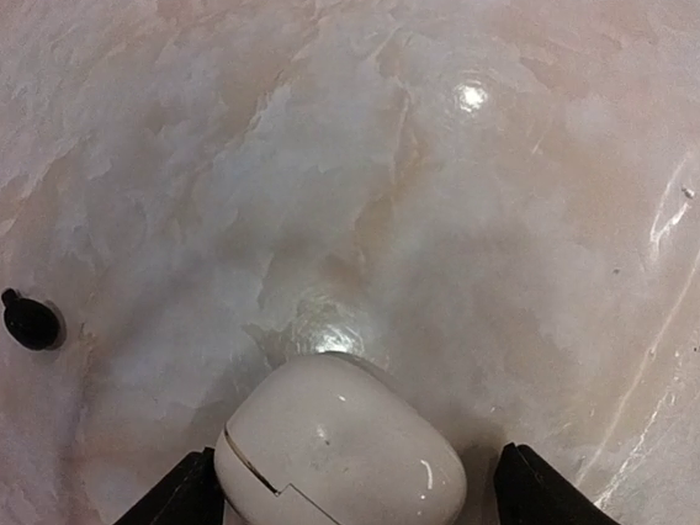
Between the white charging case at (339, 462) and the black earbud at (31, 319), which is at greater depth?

the black earbud

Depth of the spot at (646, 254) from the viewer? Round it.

10cm

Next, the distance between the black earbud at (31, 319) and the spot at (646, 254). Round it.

18cm

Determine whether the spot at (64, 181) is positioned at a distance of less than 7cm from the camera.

no

